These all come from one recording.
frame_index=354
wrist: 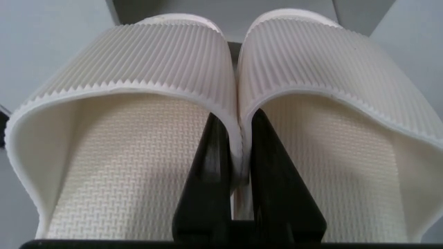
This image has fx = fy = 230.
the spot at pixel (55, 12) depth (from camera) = 21.6 centimetres
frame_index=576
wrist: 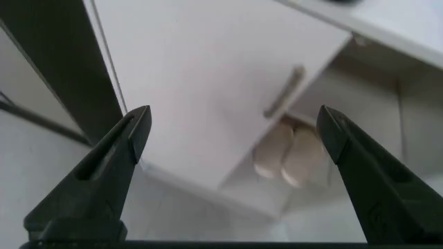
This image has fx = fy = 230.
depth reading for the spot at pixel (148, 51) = 29.3 centimetres
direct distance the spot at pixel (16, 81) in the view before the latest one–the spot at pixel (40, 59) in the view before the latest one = 6.5 centimetres
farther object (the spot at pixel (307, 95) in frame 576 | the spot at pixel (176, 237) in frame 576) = the spot at pixel (176, 237) in frame 576
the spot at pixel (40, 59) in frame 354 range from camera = 25.9 centimetres
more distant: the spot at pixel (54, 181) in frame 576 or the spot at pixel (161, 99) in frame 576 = the spot at pixel (54, 181) in frame 576
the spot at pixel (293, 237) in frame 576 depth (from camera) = 65.6 centimetres
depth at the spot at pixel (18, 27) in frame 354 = 22.3 centimetres
